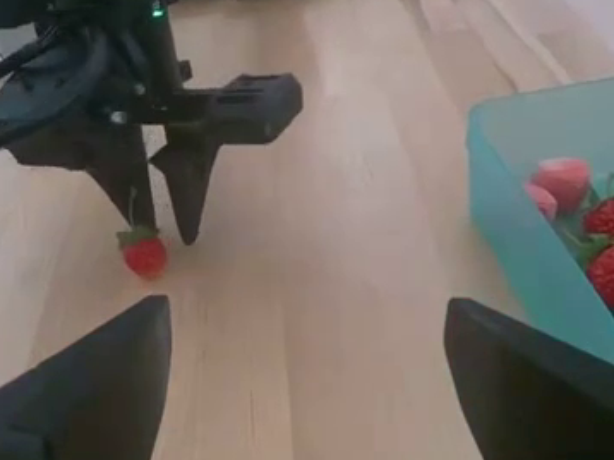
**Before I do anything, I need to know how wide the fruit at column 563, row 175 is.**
around 2.8 cm

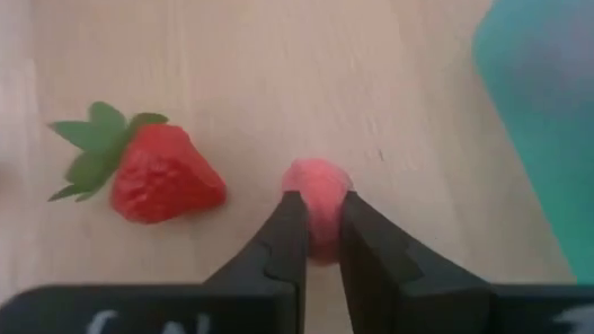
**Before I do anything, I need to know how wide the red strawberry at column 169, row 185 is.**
around 2.7 cm

